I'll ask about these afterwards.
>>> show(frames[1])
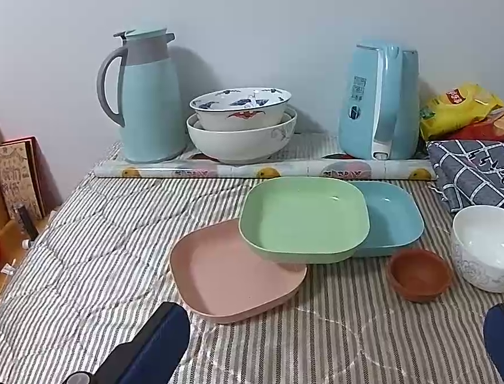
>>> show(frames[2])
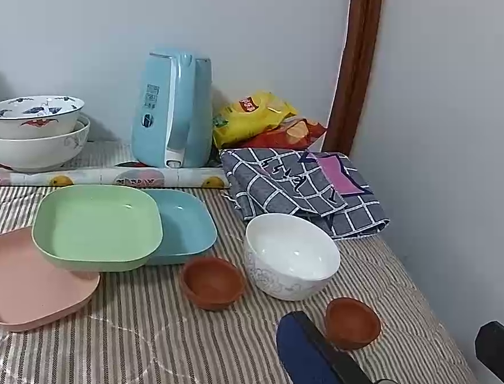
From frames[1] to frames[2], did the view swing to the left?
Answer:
no
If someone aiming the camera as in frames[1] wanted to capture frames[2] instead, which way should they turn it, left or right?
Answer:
right
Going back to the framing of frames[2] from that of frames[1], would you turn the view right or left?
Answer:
right
